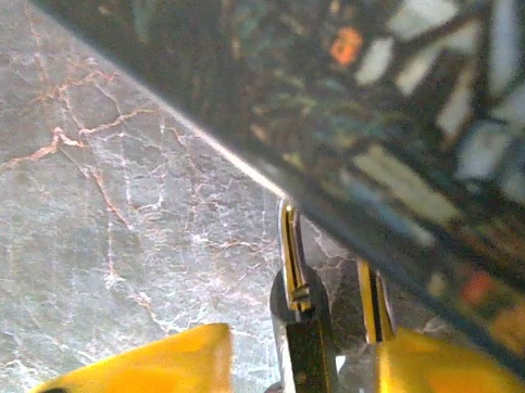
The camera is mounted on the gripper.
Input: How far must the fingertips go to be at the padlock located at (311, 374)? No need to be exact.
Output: 0.01 m
